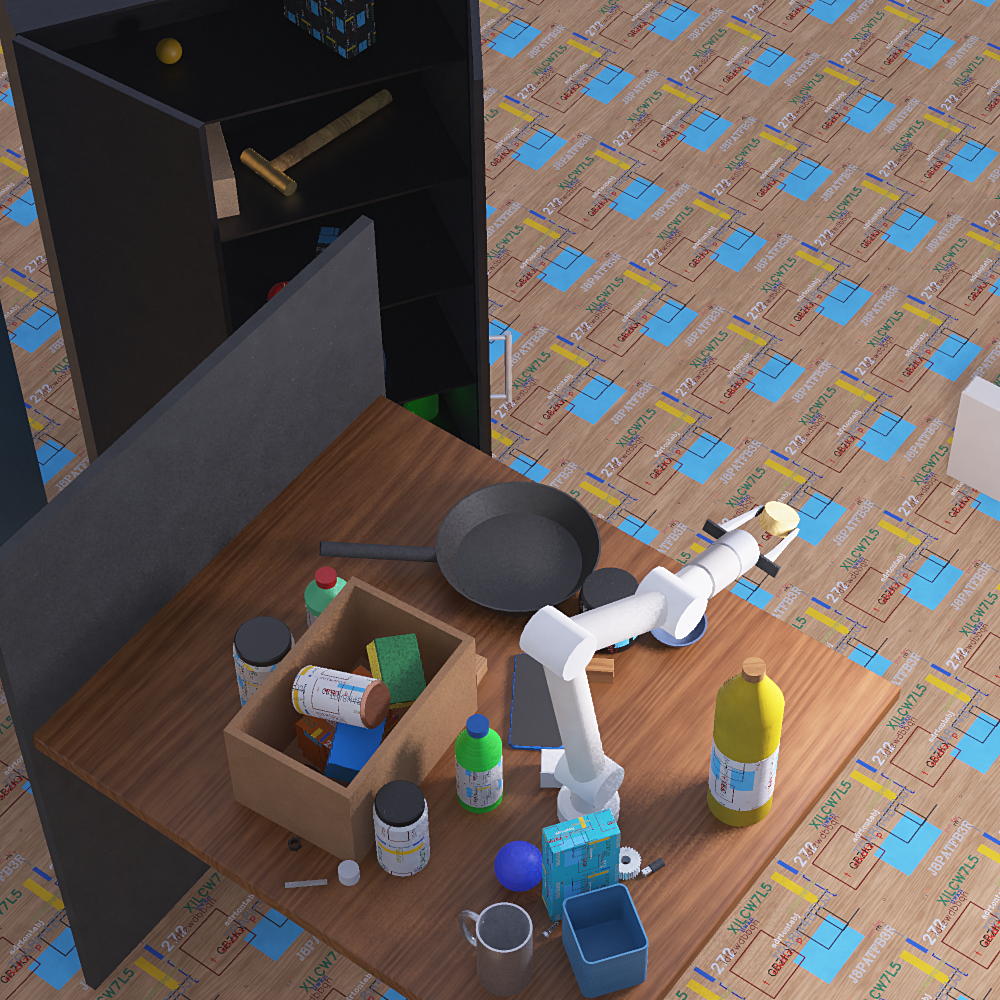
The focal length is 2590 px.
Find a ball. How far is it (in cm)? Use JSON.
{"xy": [518, 866], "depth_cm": 339.2}
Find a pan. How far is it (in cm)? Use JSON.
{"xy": [505, 547], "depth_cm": 379.9}
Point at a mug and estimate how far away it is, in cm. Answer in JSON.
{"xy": [501, 947], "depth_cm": 338.1}
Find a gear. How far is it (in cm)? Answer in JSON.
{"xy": [632, 865], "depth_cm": 344.3}
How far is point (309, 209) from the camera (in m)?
4.185
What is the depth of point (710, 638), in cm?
369.6
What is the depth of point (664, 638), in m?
3.691
